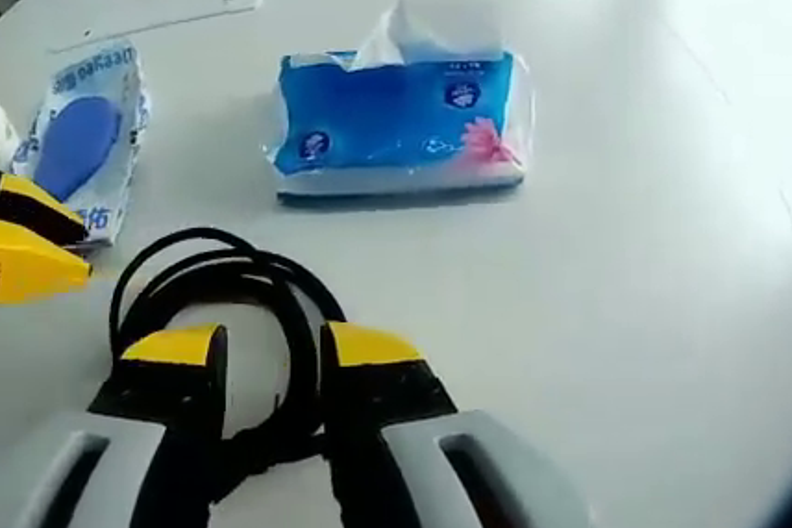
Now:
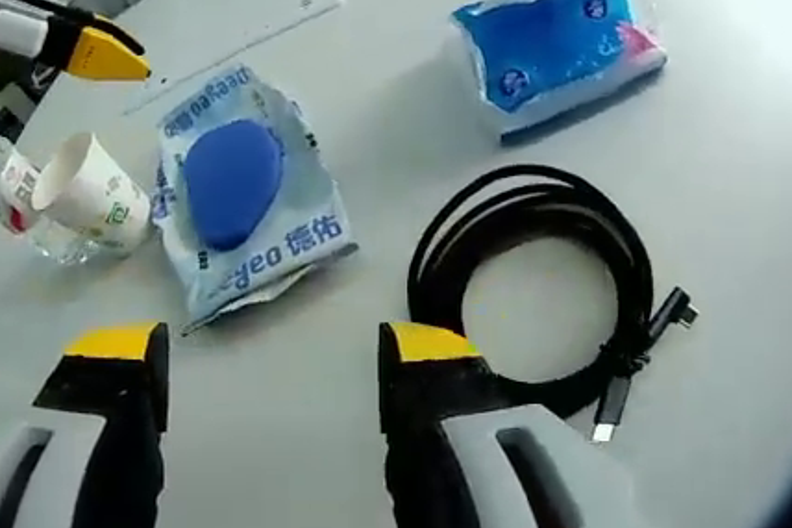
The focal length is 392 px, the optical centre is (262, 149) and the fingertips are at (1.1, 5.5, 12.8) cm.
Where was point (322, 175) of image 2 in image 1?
[122, 171]
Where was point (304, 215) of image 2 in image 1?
[95, 200]
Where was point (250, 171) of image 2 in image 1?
[83, 147]
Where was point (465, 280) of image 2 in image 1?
[168, 318]
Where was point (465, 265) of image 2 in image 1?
[172, 306]
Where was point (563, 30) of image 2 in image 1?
[405, 108]
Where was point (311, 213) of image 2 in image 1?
[99, 201]
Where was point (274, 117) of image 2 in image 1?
[128, 103]
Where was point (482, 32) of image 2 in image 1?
[294, 85]
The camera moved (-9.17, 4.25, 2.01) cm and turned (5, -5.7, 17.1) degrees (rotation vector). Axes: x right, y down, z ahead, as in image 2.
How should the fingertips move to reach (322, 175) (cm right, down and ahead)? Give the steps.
Same point in image 1: (122, 171)
Lens distortion: small
Corrected for the turn = (122, 171) rotated by (-5, 5.7, -17.1) degrees = (180, 238)
Disparity in x = 180 - 322 = -142 px
Pixels from centre = 180 - 262 = -82 px
Depth = (focal length × move right - pixels from centre × move ahead) / disparity = (392 × (-9.17) - (-82) × 2.01) / (-142) = (-3594.64 - (-164.82)) / (-142) = -3429.82 / (-142) = 24.2 cm
Right of the camera = (x - centre x) × depth / focal length = (322 - 262) × 24.2 / 392 = 3.7 cm
Down from the camera = (y - centre y) × depth / focal length = (175 - 149) × 24.2 / 392 = 1.6 cm
From the fingertips = (right, down, depth) - fingertips = (3.7, 1.6, 24.2) - (1.1, 5.5, 12.8) = (2.6, -3.9, 11.4) cm
Between the fingers? no
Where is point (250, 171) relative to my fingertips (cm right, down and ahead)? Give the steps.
Same point in image 1: (83, 147)
Lens distortion: too large to triangulate
Depth ≈ 27.2 cm
Right of the camera = (x - centre x) × depth / focal length = (250 - 262) × 27.2 / 392 = -0.8 cm
Down from the camera = (y - centre y) × depth / focal length = (171 - 149) × 27.2 / 392 = 1.5 cm
From the fingertips = (right, down, depth) - fingertips = (-0.8, 1.5, 27.2) - (1.1, 5.5, 12.8) = (-1.9, -4.0, 14.4) cm
Between the fingers? no
